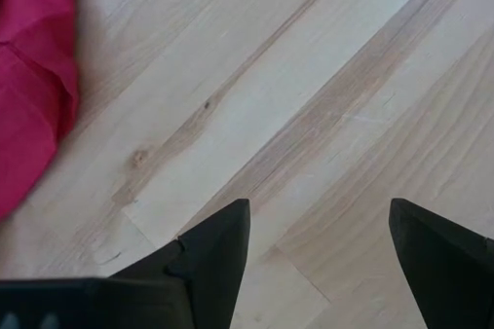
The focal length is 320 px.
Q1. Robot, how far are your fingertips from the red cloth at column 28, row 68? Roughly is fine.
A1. 8 inches.

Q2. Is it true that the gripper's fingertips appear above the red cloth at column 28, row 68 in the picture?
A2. No.

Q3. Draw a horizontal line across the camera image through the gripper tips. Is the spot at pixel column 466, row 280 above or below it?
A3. Below.

